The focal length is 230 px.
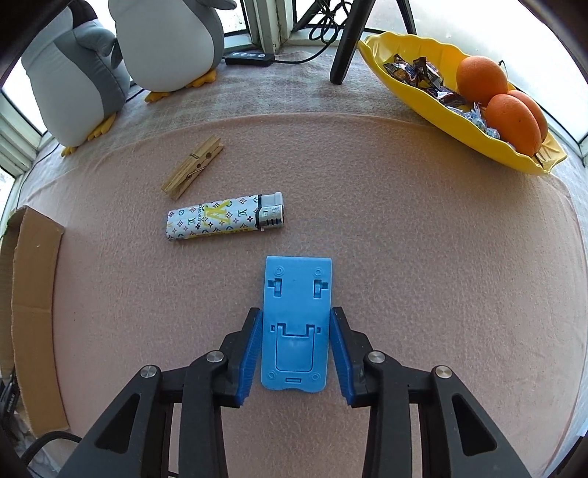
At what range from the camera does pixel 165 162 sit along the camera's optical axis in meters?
0.167

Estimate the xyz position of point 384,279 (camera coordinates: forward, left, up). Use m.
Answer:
(0.131, -0.055, -0.015)

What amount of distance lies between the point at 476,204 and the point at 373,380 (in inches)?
6.59

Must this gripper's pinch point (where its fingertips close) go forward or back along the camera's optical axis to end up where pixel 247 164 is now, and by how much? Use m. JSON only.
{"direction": "forward", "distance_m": 0.029}

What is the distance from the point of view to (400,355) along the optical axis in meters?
0.118

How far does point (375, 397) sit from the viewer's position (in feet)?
0.207

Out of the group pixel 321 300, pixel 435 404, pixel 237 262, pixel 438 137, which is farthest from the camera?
pixel 438 137

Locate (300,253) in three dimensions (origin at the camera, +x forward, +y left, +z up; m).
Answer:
(0.138, -0.003, 0.001)

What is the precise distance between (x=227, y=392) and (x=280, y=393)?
6.5cm

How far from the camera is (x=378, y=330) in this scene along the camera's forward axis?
123 millimetres

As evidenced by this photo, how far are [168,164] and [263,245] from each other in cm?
12.0

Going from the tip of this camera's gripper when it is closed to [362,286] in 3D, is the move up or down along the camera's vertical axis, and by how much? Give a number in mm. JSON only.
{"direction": "up", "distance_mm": 18}

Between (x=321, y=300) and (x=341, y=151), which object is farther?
(x=341, y=151)

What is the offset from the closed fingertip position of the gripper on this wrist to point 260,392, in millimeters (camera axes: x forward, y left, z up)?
(-12, 22, -45)

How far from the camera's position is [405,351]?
0.119m

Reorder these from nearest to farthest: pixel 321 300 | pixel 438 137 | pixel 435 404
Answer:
pixel 435 404 < pixel 321 300 < pixel 438 137

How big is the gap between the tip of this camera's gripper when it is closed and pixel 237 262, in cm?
5.0

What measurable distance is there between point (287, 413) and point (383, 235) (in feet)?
0.414

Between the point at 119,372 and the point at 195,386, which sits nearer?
the point at 195,386

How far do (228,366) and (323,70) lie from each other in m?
0.285

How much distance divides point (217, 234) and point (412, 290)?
0.423 feet

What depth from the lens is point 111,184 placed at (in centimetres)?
16.8

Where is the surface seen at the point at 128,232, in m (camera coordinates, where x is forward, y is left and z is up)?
(0.151, 0.138, 0.020)

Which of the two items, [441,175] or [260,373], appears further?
[441,175]

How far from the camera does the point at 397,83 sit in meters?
0.119

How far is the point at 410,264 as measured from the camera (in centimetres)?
13.2

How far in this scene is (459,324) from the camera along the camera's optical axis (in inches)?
4.71
